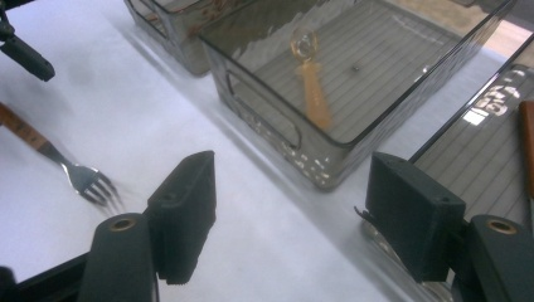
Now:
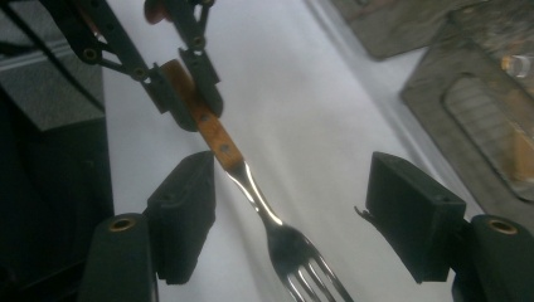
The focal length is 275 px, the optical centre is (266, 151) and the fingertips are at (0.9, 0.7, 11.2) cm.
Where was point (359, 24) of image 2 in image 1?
[177, 54]
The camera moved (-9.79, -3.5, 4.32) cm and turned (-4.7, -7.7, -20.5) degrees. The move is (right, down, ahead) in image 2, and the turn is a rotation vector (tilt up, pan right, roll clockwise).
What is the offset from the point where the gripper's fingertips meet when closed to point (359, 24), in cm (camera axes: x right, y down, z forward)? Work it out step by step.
Same point in image 1: (177, 54)
Lens distortion: small
Corrected for the turn = (177, 54) rotated by (4.7, 7.7, 20.5) degrees = (257, 12)
Parallax in x = 257 - 359 = -102 px
Pixels from centre = 257 - 266 = -9 px
Depth = (focal length * move right - pixels from centre * move ahead) / parallax = (275 * (-9.79) - (-9) * 4.32) / (-102) = (-2692.25 - (-38.88)) / (-102) = -2653.37 / (-102) = 26.0 cm
Right of the camera = (x - centre x) * depth / focal length = (359 - 266) * 26.0 / 275 = 8.8 cm
Down from the camera = (y - centre y) * depth / focal length = (24 - 151) * 26.0 / 275 = -12.0 cm
From the fingertips = (right, down, depth) - fingertips = (8.8, -12.0, 26.0) - (0.9, 0.7, 11.2) = (7.9, -12.7, 14.8) cm
Is that point where the fingertips would close? no
